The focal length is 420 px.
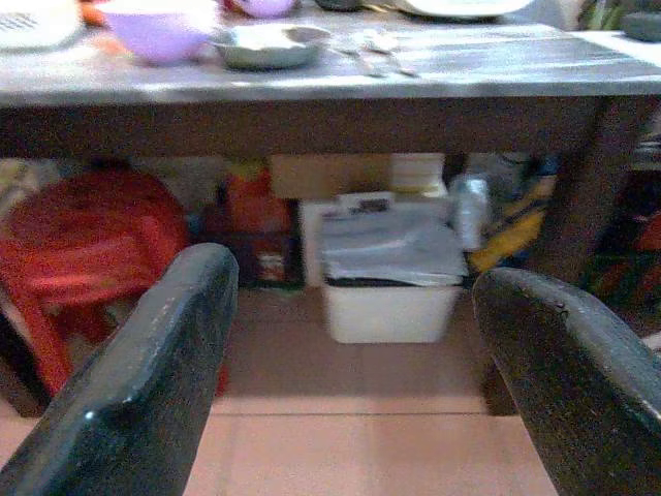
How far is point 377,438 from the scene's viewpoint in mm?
888

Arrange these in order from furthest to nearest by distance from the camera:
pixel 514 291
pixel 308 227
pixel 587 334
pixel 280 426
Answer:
1. pixel 308 227
2. pixel 280 426
3. pixel 514 291
4. pixel 587 334

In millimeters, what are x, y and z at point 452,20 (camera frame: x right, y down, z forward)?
(232, -440, 798)

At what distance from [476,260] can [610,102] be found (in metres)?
0.629

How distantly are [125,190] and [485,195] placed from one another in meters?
0.875

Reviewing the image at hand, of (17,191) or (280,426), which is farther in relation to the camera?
(17,191)

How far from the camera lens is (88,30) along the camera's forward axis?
77.3cm

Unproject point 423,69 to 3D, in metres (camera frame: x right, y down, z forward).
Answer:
(0.113, -0.222, 0.515)

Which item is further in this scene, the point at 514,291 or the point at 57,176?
the point at 57,176

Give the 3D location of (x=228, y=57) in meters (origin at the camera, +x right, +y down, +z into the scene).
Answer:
(-0.126, -0.234, 0.509)

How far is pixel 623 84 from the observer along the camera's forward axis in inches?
18.48

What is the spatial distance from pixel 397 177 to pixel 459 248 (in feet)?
0.828

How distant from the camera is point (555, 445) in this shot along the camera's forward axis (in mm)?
74

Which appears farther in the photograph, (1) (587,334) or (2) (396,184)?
(2) (396,184)

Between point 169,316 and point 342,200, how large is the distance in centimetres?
98.6

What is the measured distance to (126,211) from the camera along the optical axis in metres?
0.777

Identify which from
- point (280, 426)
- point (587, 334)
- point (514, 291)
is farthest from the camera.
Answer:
point (280, 426)

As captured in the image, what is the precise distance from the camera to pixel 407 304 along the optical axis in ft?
3.213

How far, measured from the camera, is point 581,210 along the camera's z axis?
0.592m

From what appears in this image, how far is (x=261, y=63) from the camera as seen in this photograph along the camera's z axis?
490mm

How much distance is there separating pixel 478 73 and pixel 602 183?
0.772ft

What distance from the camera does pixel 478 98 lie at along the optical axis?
1.564 ft

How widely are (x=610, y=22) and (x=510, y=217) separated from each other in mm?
453
